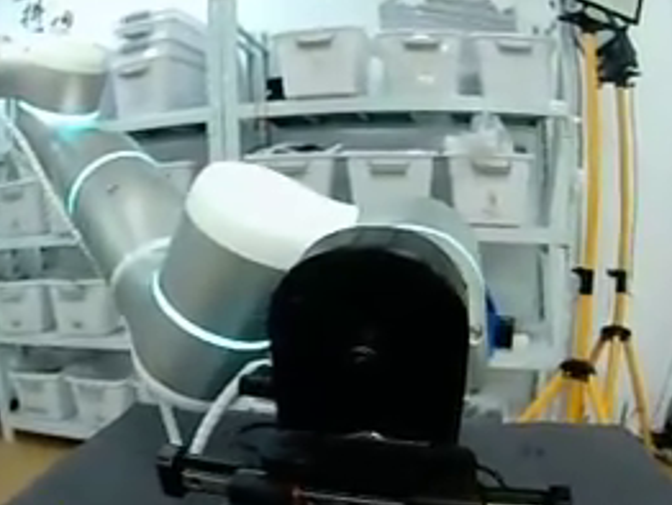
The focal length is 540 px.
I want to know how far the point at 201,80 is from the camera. 6.4 ft
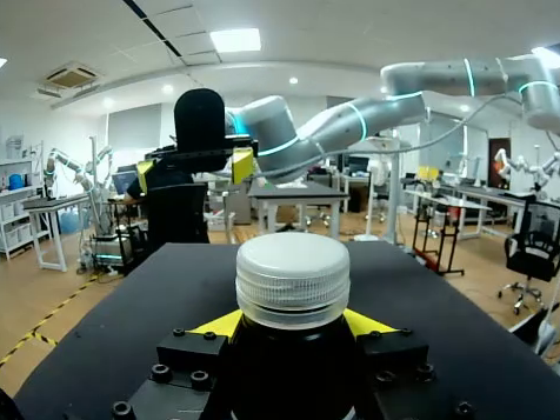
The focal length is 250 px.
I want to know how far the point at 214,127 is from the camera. 1.0 ft
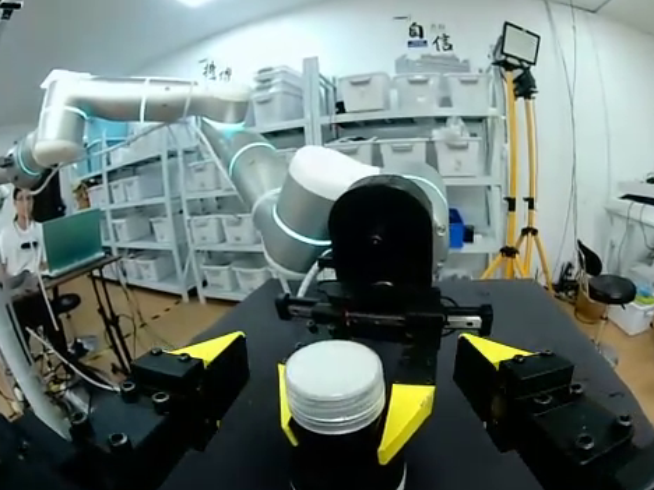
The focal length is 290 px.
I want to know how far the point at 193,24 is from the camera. 6.7 ft
